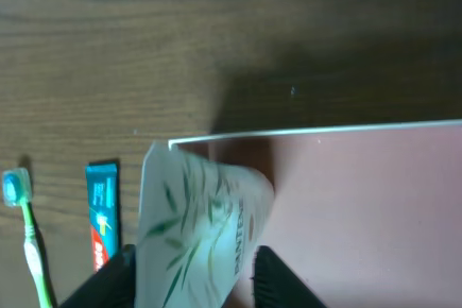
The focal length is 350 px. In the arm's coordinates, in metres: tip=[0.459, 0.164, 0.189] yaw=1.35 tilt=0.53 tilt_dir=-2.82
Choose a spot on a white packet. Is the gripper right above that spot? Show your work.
White packet: at (203, 210)
Going straight down, the gripper lands at: (204, 261)
Gap right in the picture ≈ -0.002 m
Gap up in the picture ≈ 0.015 m
Picture right, in the arm's axes = (cos(yaw), sin(yaw)) = (cos(1.35), sin(1.35)) = (0.219, 0.976)
Picture up, in the arm's axes = (-sin(yaw), cos(yaw)) = (-0.976, 0.219)
Move = gap right × picture right + gap up × picture up = -0.002 × (0.219, 0.976) + 0.015 × (-0.976, 0.219) = (-0.015, 0.001) m
Target = tip + move = (0.459, 0.164) + (-0.015, 0.001) = (0.444, 0.165) m
Distance to move = √((-0.015)² + 0.001²) = 0.015 m
Lined up (within 0.02 m)? 0.015 < 0.02, so yes
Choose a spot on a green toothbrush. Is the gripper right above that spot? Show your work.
Green toothbrush: at (17, 176)
Going straight down, the gripper lands at: (204, 261)
Gap right in the picture ≈ -0.235 m
Gap up in the picture ≈ 0.011 m
Picture right, in the arm's axes = (cos(yaw), sin(yaw)) = (cos(1.35), sin(1.35)) = (0.219, 0.976)
Picture up, in the arm's axes = (-sin(yaw), cos(yaw)) = (-0.976, 0.219)
Move = gap right × picture right + gap up × picture up = -0.235 × (0.219, 0.976) + 0.011 × (-0.976, 0.219) = (-0.062, -0.227) m
Target = tip + move = (0.459, 0.164) + (-0.062, -0.227) = (0.397, -0.063) m
Distance to move = √((-0.062)² + (-0.227)²) = 0.235 m
Lined up (within 0.02 m)? 0.235 ≥ 0.02, so no
